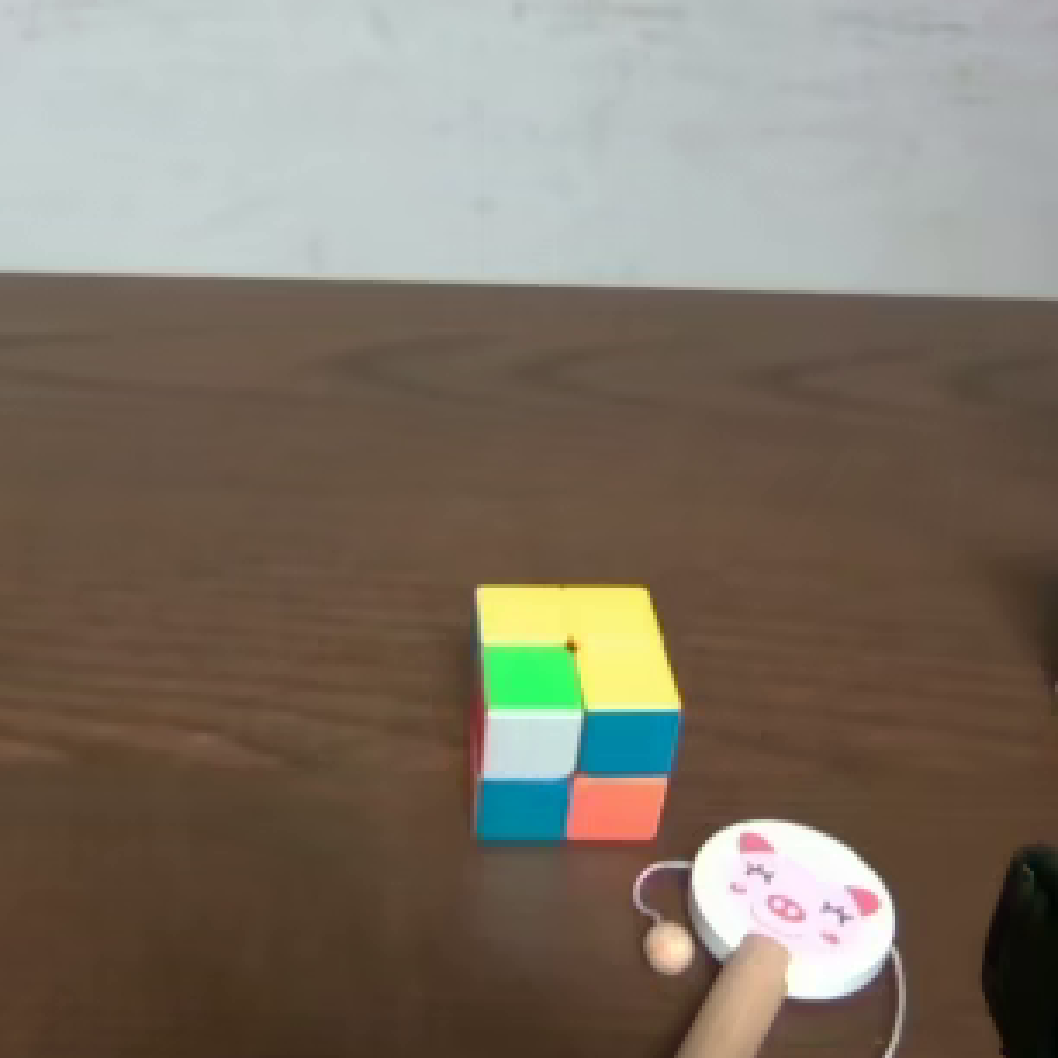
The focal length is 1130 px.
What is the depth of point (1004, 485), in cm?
46.4
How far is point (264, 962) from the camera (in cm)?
27.4
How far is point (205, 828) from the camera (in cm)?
30.7
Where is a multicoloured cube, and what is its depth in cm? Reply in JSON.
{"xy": [579, 713], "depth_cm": 27.9}
